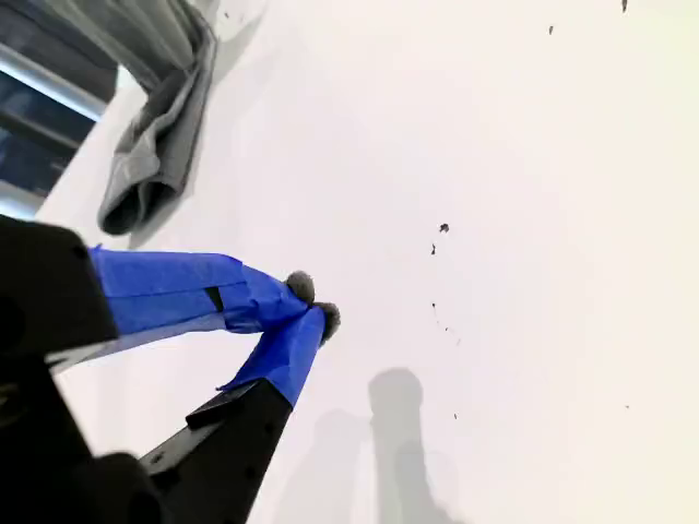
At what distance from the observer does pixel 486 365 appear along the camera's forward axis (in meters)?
0.150

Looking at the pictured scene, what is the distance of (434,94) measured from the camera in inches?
8.51

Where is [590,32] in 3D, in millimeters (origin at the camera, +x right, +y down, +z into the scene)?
(81, -78, 170)

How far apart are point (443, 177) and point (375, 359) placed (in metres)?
0.075

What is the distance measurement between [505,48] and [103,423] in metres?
0.297

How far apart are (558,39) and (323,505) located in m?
0.184

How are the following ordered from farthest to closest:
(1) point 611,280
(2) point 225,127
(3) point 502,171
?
(2) point 225,127, (3) point 502,171, (1) point 611,280

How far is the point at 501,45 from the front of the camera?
0.650ft

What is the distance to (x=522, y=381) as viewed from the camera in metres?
0.141

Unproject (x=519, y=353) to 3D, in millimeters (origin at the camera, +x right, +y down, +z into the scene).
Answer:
(48, 27, 145)

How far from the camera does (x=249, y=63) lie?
38.3 centimetres

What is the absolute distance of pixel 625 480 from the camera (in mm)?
116

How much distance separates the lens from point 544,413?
0.438 ft

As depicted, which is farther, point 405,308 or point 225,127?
point 225,127

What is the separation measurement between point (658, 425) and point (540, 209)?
70 millimetres

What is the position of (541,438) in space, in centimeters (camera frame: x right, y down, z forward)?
(5.0, 4.7, 13.2)

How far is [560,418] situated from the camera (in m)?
0.130

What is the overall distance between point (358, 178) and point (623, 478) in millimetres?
156

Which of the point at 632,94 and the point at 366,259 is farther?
the point at 366,259

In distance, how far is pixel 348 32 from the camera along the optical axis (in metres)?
0.294

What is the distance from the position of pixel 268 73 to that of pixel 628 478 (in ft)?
1.063

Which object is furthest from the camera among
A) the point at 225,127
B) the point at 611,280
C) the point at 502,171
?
the point at 225,127
